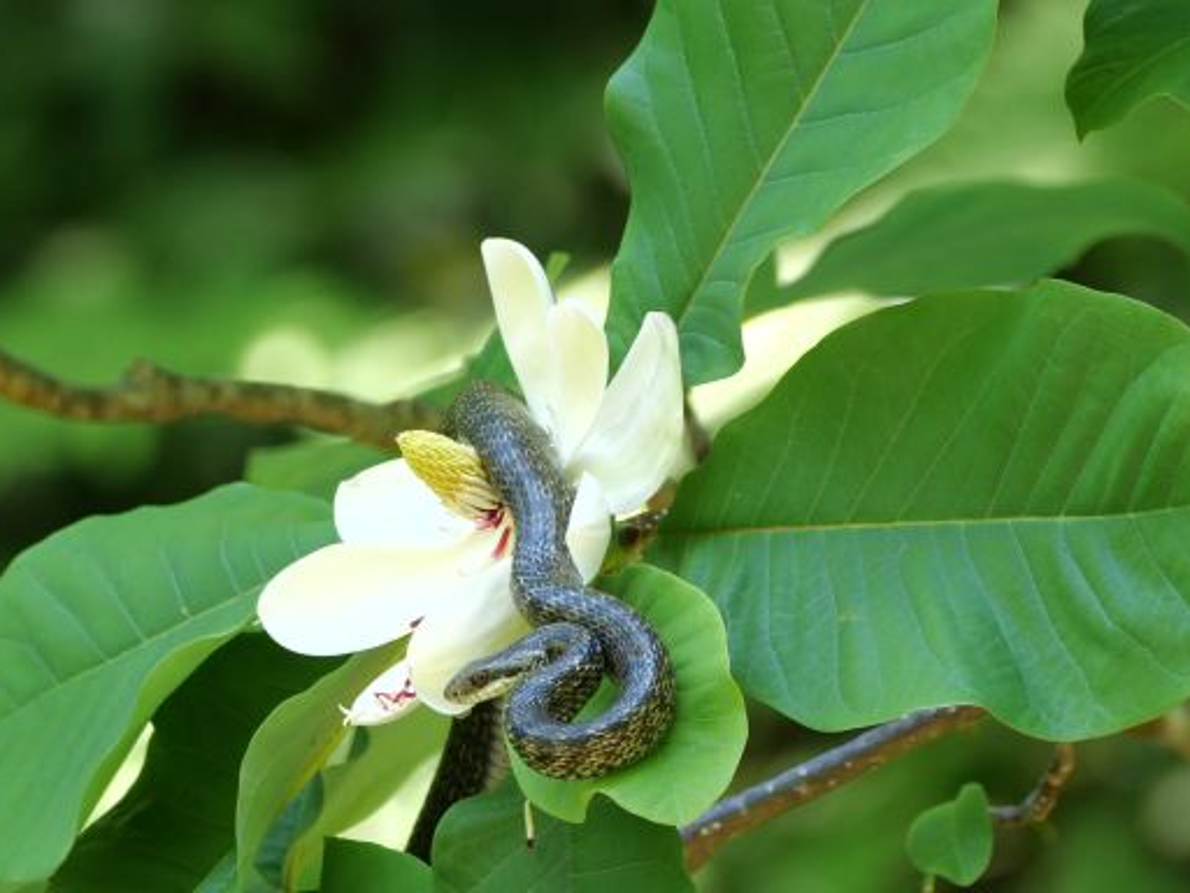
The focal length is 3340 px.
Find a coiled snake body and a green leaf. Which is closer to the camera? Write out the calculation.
Coiled snake body: at (558, 615), depth: about 105.4 cm
Green leaf: at (998, 236), depth: about 159.1 cm
Comparison: 105.4 < 159.1
Answer: coiled snake body
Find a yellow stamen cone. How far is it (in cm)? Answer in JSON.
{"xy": [449, 473], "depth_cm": 113.5}
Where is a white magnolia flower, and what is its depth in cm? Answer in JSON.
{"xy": [472, 547], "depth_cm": 114.2}
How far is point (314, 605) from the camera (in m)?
1.133
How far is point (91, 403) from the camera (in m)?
1.524
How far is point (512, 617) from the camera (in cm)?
109.3
